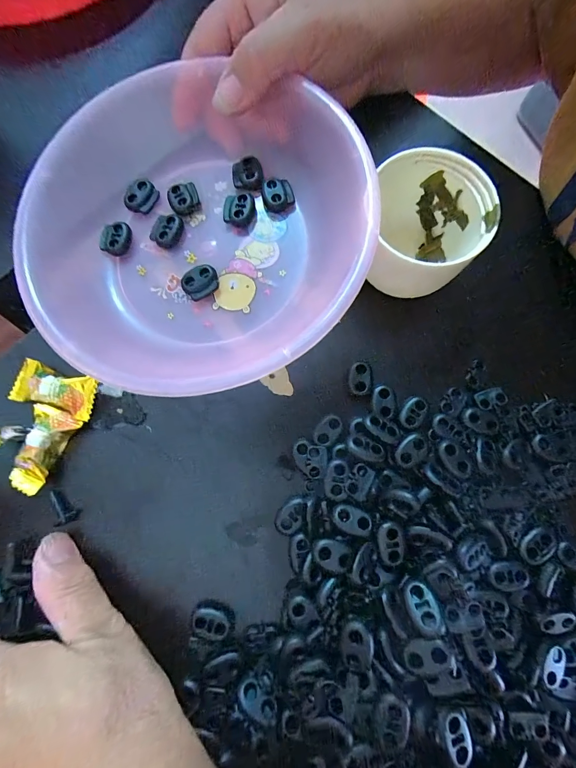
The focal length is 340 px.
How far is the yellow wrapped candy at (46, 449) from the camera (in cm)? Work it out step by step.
Edges: (63, 410), (13, 488)
True size: about 5.0 cm
Size in the image = sqrt((63 - 13)^2 + (488 - 410)^2) = 93 px
Depth = focal length * true size / size in the image = 340 * 5.0 / 93 = 18.3 cm
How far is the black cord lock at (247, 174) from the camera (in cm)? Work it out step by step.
Edges: (248, 156), (248, 192)
True size: about 2.2 cm
Size in the image = 192 - 156 = 36 px
Depth = focal length * true size / size in the image = 340 * 2.2 / 36 = 20.8 cm
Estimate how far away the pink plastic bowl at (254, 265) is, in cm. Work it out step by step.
Edges: (13, 227), (380, 227)
True size: about 21.3 cm
Size in the image = 380 - 13 = 367 px
Depth = focal length * true size / size in the image = 340 * 21.3 / 367 = 19.7 cm
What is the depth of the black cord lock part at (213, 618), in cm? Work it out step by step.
Edges: (191, 621), (235, 621)
True size: about 2.3 cm
Size in the image = 235 - 191 = 44 px
Depth = focal length * true size / size in the image = 340 * 2.3 / 44 = 17.8 cm
